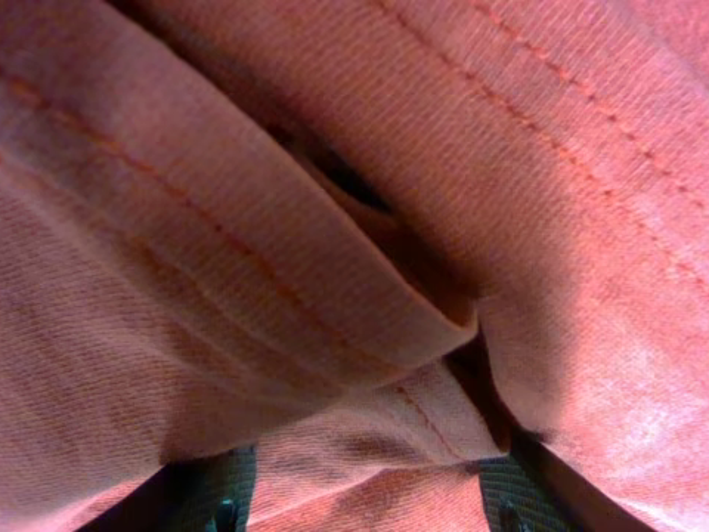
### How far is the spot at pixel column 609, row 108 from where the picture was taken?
about 5.8 centimeters

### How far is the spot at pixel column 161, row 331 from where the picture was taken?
about 6.9 centimeters

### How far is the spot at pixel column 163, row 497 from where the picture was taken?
about 6.2 centimeters

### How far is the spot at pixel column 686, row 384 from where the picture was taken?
about 7.7 centimeters

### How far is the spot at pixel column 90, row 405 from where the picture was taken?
about 7.4 centimeters

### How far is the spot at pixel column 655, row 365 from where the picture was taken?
about 7.5 centimeters

